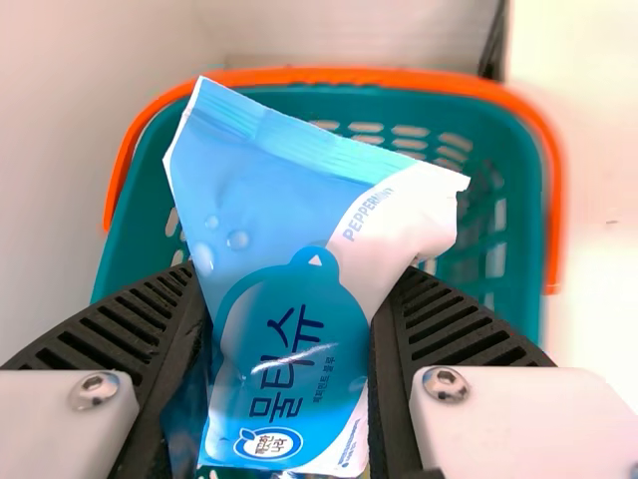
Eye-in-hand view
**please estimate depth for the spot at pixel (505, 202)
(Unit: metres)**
0.235 meters

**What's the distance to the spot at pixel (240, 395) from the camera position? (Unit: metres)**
0.097 meters

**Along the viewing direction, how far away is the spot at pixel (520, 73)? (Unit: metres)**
0.280 meters

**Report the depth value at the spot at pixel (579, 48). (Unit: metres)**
0.276 meters

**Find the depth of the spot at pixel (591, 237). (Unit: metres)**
0.251 meters

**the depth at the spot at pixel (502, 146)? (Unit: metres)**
0.239 meters

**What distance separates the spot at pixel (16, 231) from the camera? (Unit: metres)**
0.279 meters

